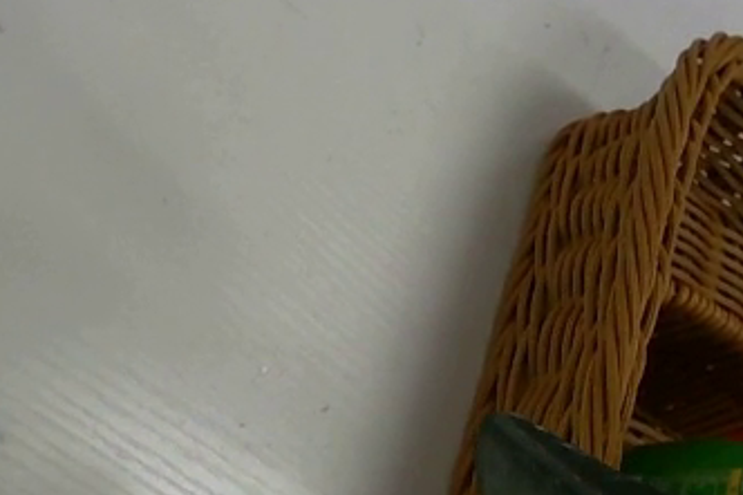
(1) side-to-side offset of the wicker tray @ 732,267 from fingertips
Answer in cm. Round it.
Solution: right: 20 centimetres
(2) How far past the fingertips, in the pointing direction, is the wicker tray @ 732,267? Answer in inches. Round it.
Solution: 6 inches
